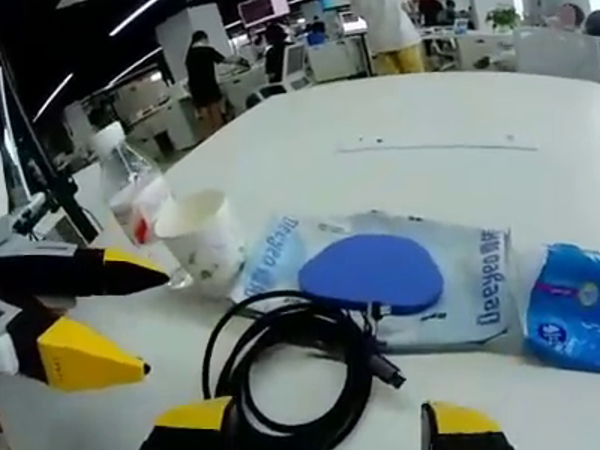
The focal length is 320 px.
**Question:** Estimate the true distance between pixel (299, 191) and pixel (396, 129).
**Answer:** My estimate is 8.4 inches.

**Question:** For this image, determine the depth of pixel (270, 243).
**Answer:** About 11.1 inches from the camera.

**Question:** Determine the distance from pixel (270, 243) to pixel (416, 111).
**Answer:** Just about 16.8 inches.

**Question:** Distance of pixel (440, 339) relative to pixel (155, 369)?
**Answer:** approx 8.9 inches

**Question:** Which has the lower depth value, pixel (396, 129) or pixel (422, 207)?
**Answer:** It looks like pixel (422, 207) is nearer.

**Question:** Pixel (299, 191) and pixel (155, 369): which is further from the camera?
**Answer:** Farther: pixel (299, 191)

